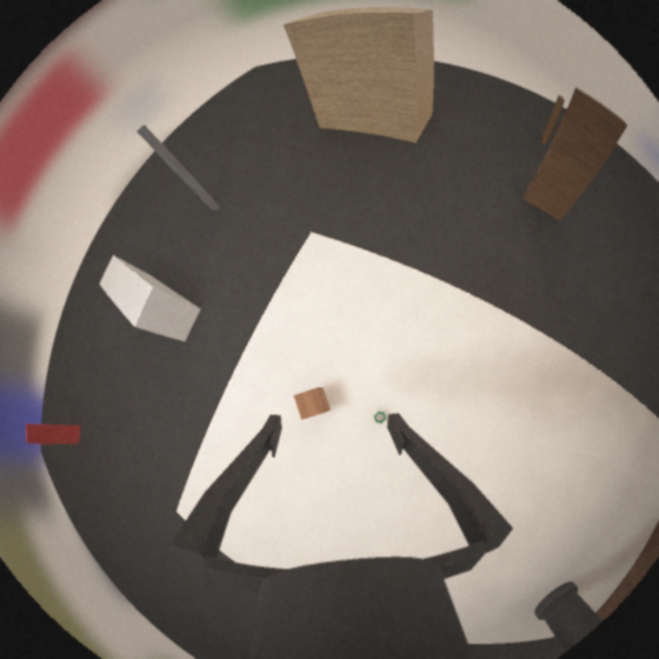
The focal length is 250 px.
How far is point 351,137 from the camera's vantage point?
1.617 meters

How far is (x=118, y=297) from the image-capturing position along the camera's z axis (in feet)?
3.847

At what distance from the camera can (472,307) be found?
0.271 m

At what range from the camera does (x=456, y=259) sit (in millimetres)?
1220

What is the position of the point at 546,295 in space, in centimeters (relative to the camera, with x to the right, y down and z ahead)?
(126.3, -19.5, 105.0)

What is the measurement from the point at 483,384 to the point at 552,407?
11.6cm

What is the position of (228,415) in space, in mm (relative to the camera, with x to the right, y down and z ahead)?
(-137, 118, 307)

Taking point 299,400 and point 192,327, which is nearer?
point 299,400

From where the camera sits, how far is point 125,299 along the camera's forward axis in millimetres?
1143

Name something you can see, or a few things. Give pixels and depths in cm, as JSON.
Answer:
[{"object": "cube", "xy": [312, 403], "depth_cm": 25.9}]

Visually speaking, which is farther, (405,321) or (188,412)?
(188,412)

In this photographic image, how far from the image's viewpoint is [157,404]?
143.5 cm

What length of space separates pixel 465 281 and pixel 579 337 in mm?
849

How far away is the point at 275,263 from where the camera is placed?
1452 mm

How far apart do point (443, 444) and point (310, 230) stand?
144.7cm

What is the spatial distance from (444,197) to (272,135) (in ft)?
5.641

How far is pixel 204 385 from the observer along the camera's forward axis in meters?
1.376

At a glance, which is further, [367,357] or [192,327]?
[192,327]
